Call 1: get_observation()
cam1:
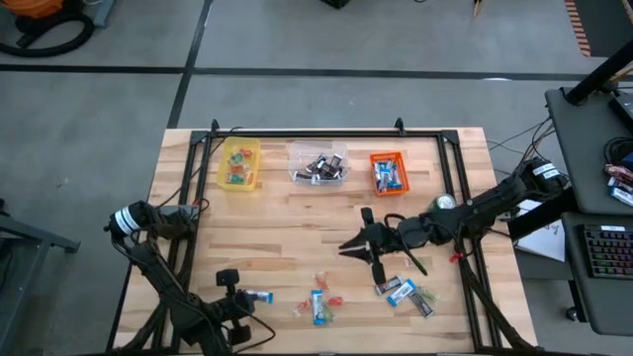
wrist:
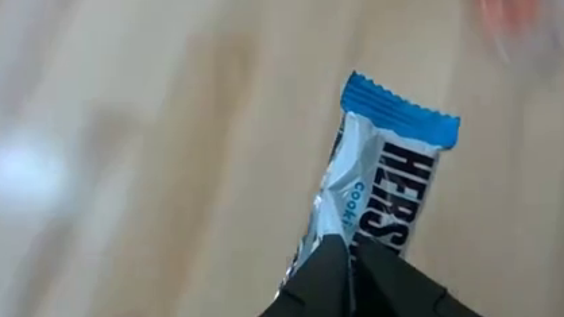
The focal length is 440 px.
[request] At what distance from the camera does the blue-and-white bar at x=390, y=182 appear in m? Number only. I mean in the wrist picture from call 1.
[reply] 0.108
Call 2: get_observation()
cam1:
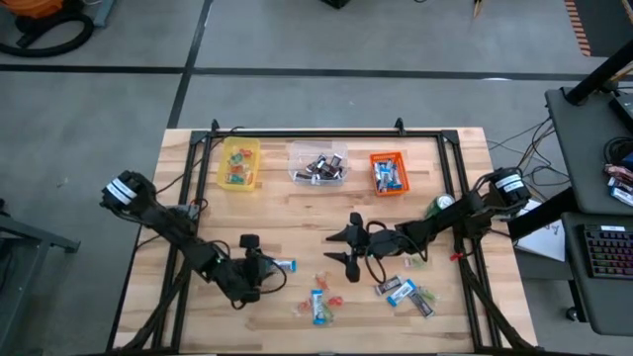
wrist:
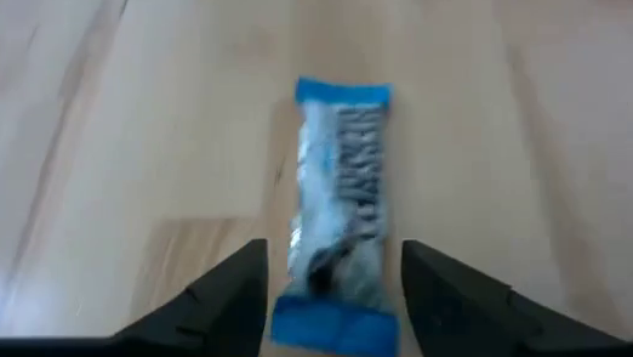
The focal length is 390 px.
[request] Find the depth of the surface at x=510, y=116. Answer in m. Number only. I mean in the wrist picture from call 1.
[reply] 0.160
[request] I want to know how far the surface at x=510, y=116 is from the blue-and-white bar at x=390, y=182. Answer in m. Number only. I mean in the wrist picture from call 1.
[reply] 0.082
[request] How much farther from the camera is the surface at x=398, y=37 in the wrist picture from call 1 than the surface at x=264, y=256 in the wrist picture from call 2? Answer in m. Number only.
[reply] 0.092
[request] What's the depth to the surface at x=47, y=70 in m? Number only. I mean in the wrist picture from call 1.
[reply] 0.252
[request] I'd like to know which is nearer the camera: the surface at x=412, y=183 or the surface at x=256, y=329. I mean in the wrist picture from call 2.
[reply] surface at x=256, y=329
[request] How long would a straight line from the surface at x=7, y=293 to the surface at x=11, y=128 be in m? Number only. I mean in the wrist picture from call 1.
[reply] 0.089
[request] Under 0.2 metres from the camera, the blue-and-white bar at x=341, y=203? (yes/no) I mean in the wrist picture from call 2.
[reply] yes
